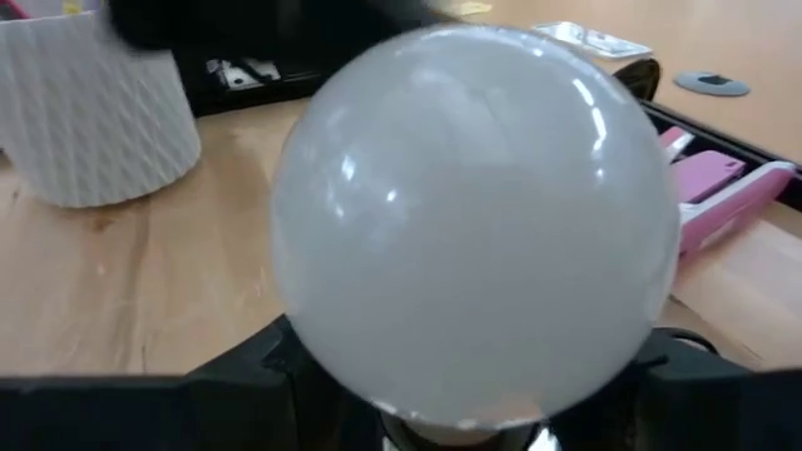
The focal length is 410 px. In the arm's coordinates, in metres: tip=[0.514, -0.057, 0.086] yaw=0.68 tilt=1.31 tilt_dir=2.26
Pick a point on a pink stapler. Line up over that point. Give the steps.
Pink stapler: at (724, 194)
Going straight down, the gripper lands at: (436, 444)
Error right in the picture ≈ 0.172 m
Error up in the picture ≈ 0.117 m
Picture right, in the arm's axes = (cos(yaw), sin(yaw)) = (cos(0.68), sin(0.68)) = (0.778, 0.629)
Picture up, in the arm's axes = (-sin(yaw), cos(yaw)) = (-0.629, 0.778)
Move = error right × picture right + error up × picture up = 0.172 × (0.778, 0.629) + 0.117 × (-0.629, 0.778) = (0.060, 0.199) m
New position = tip + move = (0.514, -0.057) + (0.060, 0.199) = (0.574, 0.142) m
Length of the move = √(0.060² + 0.199²) = 0.208 m
Already lined up (within 0.02 m)? 0.208 ≥ 0.02, so no
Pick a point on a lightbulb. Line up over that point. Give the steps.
Lightbulb: at (474, 292)
Going straight down, the gripper lands at: (436, 444)
Error right in the picture ≈ 0.001 m
Error up in the picture ≈ -0.040 m (as if seen from straight overhead; perspective puts the point's pixel above the landing spot)
Picture right, in the arm's axes = (cos(yaw), sin(yaw)) = (cos(0.68), sin(0.68)) = (0.778, 0.629)
Picture up, in the arm's axes = (-sin(yaw), cos(yaw)) = (-0.629, 0.778)
Move = error right × picture right + error up × picture up = 0.001 × (0.778, 0.629) + (-0.040) × (-0.629, 0.778) = (0.026, -0.030) m
New position = tip + move = (0.514, -0.057) + (0.026, -0.030) = (0.540, -0.087) m
Length of the move = √(0.026² + (-0.030)²) = 0.040 m
Already lined up (within 0.02 m)? 0.040 ≥ 0.02, so no
